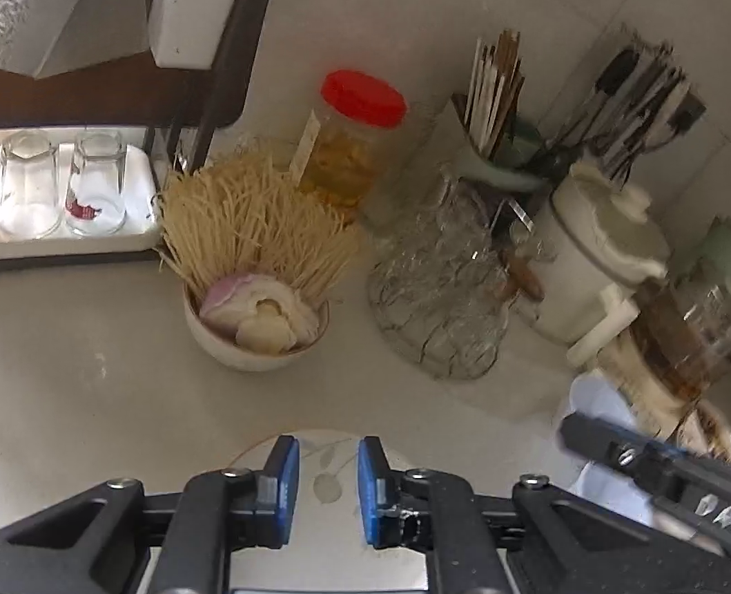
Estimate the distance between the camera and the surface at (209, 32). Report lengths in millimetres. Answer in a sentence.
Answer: Measured from the camera, the surface at (209, 32) is 310 millimetres away.
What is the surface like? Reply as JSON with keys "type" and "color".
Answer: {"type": "countertop", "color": "off-white"}
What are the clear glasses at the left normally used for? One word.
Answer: Drinking
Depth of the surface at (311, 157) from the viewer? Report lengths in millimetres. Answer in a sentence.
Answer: The camera's distance to the surface at (311, 157) comes out to 538 millimetres.
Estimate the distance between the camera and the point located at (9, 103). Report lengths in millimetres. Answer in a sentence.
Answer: Along the camera's viewing axis, the point located at (9, 103) is 311 millimetres out.
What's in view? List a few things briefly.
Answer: Noodles in a bowl, jar, glasses, chopsticks, utensils, lidded pot, plate, gripper
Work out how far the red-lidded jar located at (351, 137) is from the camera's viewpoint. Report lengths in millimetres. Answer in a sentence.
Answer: Along the camera's viewing axis, the red-lidded jar located at (351, 137) is 515 millimetres out.
